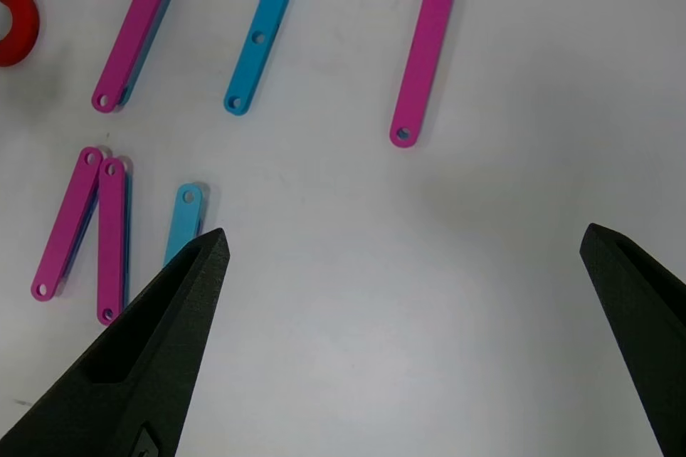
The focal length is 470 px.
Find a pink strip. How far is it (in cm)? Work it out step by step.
Position in the image: (82, 184)
Opposite edges: (41, 300), (96, 148)
Size in the image = √((96 - 41)² + (300 - 148)²) = 162 px
Physical size ≈ 12.9 cm
Depth = focal length × physical size / size in the image = 470 × 12.9 / 162 = 37.4 cm
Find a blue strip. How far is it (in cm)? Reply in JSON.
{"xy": [256, 45], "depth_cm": 33.8}
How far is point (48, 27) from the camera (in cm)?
37.5
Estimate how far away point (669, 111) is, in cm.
30.1
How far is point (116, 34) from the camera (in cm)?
36.5
